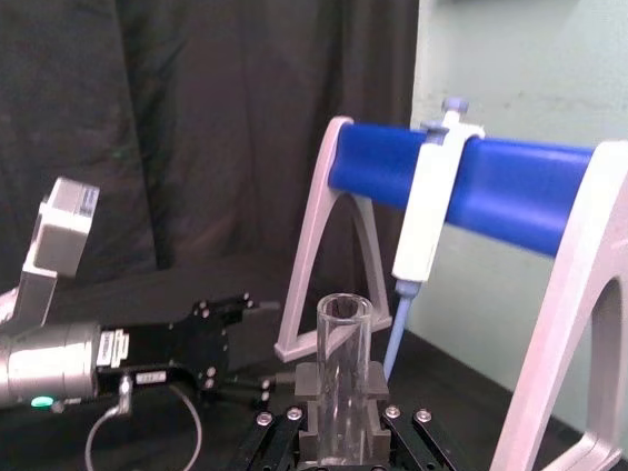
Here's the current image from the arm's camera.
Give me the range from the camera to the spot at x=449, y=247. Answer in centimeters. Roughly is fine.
88 centimeters

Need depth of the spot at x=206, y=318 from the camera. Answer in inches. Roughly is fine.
15 inches

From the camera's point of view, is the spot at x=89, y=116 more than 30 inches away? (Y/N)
N

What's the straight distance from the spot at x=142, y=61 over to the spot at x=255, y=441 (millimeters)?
664 millimeters

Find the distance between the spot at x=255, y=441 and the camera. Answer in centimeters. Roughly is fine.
13 centimeters

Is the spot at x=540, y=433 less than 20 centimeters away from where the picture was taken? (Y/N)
N

